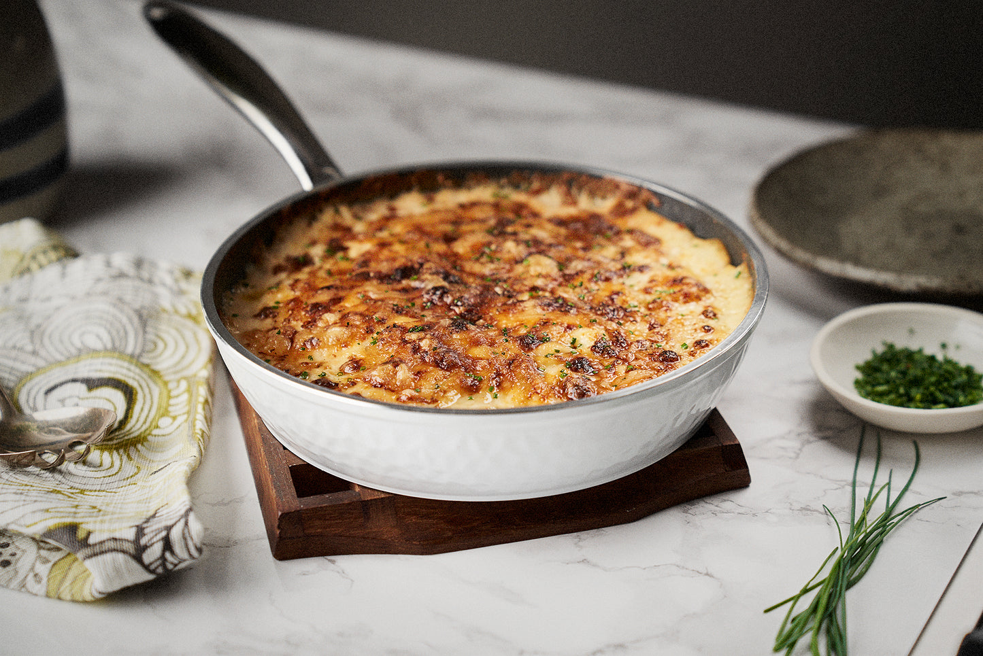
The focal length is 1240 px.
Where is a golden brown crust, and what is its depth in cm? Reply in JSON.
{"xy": [490, 296], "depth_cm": 57.8}
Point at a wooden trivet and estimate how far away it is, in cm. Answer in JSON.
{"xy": [465, 525], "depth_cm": 52.0}
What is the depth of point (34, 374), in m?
0.595
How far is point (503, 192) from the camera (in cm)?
67.3
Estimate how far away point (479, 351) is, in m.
0.528
